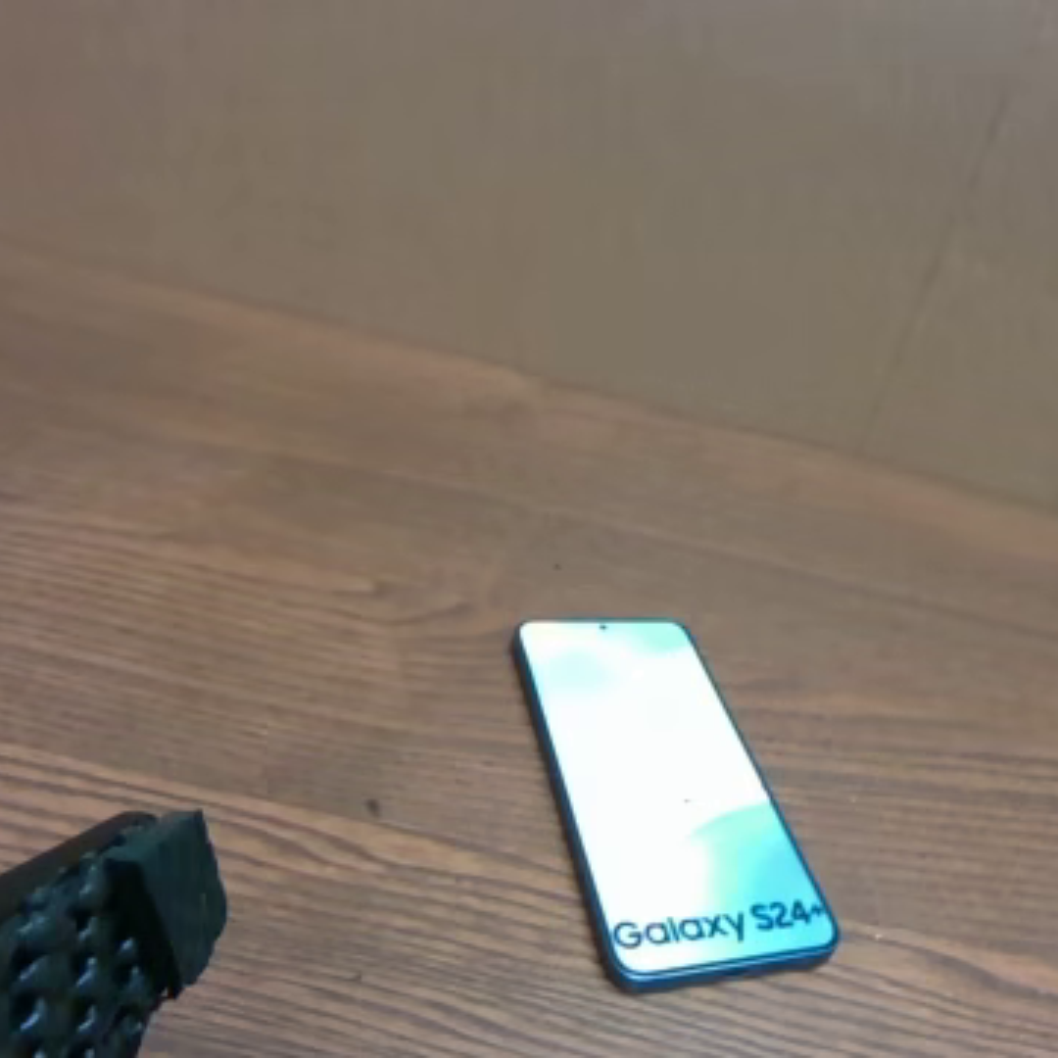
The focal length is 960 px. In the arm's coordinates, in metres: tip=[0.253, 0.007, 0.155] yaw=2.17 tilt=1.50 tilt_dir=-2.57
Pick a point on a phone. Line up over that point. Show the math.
Phone: at (706, 900)
Where the gripper would land: below the image
Gap right in the image: about 0.063 m
Gap up in the image: about 0.129 m
Image right, in the arm's axes = (cos(yaw), sin(yaw)) = (cos(2.17), sin(2.17)) = (-0.564, 0.826)
Image up, in the arm's axes = (-sin(yaw), cos(yaw)) = (-0.826, -0.564)
Move = gap right * image right + gap up * image up = 0.063 * (-0.564, 0.826) + 0.129 * (-0.826, -0.564) = (-0.142, -0.021) m
Target = tip + move = (0.253, 0.007) + (-0.142, -0.021) = (0.111, -0.014) m
Length of the move = sqrt((-0.142)^2 + (-0.021)^2) = 0.144 m
Already lined up (within 0.02 m)? 0.144 >= 0.02, so no
